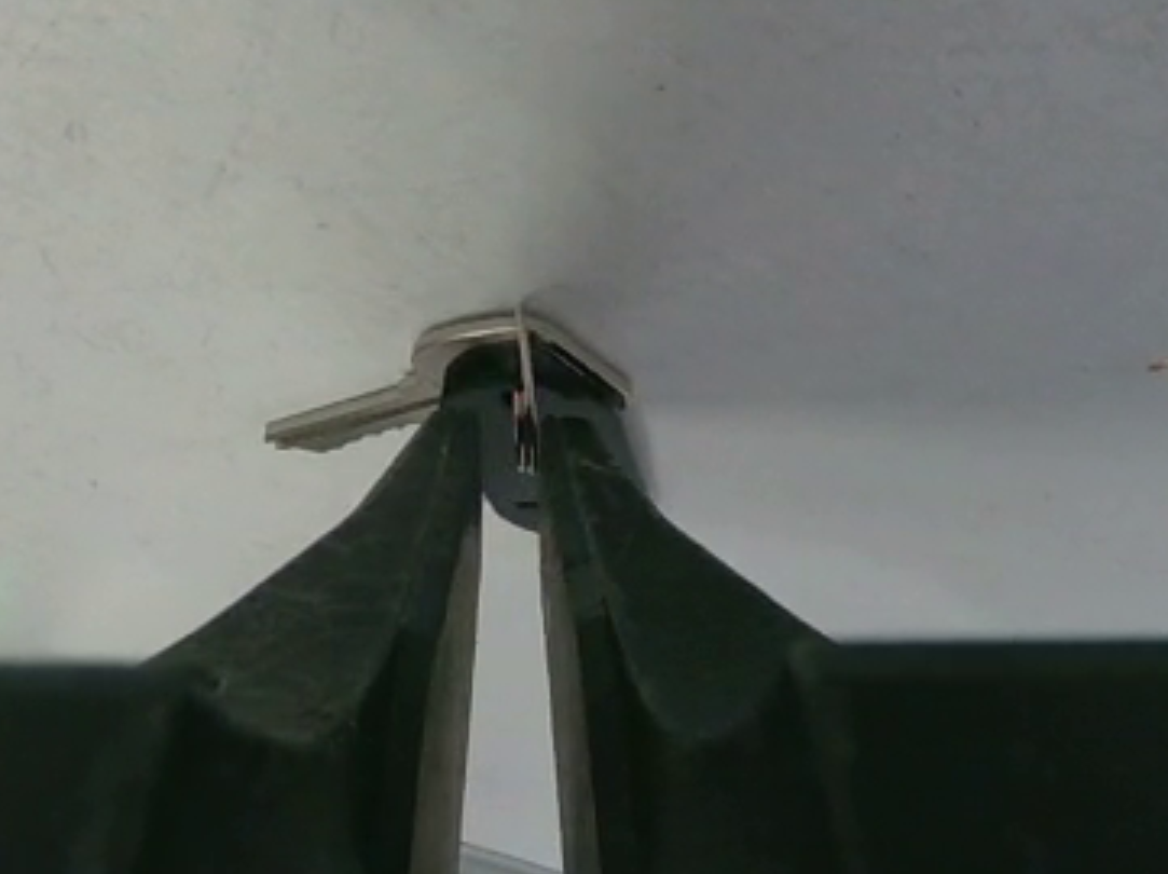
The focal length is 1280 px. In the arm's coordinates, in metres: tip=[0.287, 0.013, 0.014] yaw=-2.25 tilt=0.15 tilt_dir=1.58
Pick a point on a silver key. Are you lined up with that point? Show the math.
Silver key: pixel (347, 419)
Spot straight below the gripper: (506, 423)
Offset right in the image ≈ -0.023 m
Offset up in the image ≈ -0.018 m
Image right, in the arm's axes = (cos(yaw), sin(yaw)) = (cos(-2.25), sin(-2.25)) = (-0.628, -0.778)
Image up, in the arm's axes = (-sin(yaw), cos(yaw)) = (0.778, -0.628)
Move = offset right × image right + offset up × image up = -0.023 × (-0.628, -0.778) + (-0.018) × (0.778, -0.628) = (0.000, 0.029) m
Target = tip + move = (0.287, 0.013) + (0.000, 0.029) = (0.287, 0.042) m
Length of the move = √(0.000² + 0.029²) = 0.029 m
Lined up (within 0.02 m)? 0.029 ≥ 0.02, so no
